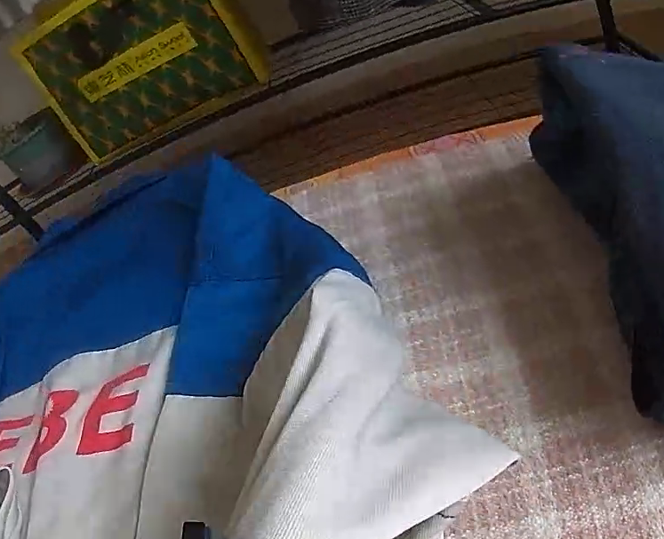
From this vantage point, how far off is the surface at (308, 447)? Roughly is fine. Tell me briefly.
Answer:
Roughly 14 cm.
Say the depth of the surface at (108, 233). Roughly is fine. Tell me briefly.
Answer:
Around 42 cm.
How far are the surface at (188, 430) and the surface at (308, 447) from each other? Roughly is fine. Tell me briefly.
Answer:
Around 14 cm, point to point.
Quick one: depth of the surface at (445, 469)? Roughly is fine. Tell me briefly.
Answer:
About 15 cm from the camera.
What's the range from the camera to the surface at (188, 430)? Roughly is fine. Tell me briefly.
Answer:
The depth is 25 cm.
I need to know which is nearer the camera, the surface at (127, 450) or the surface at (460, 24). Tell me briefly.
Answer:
The surface at (127, 450) is the nearer one.
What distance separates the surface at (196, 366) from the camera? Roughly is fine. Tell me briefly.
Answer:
Its depth is about 28 cm.
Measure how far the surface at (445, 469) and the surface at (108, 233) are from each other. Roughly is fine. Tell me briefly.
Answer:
35 cm
